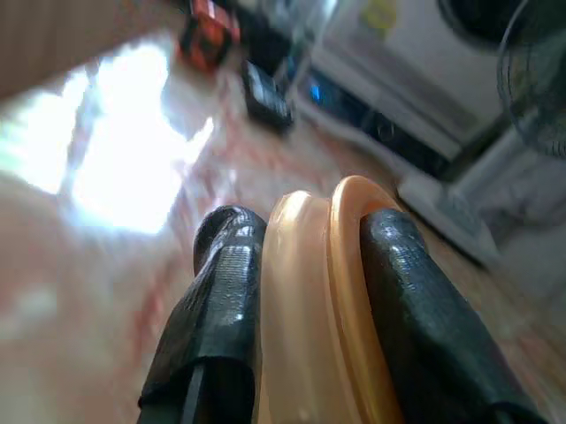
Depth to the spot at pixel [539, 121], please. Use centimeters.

Around 62.8 cm.

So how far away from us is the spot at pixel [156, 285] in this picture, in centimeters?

22.0 cm.

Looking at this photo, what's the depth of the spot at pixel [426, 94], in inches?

Estimated at 34.6 in.

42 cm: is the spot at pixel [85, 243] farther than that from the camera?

no

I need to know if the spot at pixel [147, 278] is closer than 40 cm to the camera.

yes

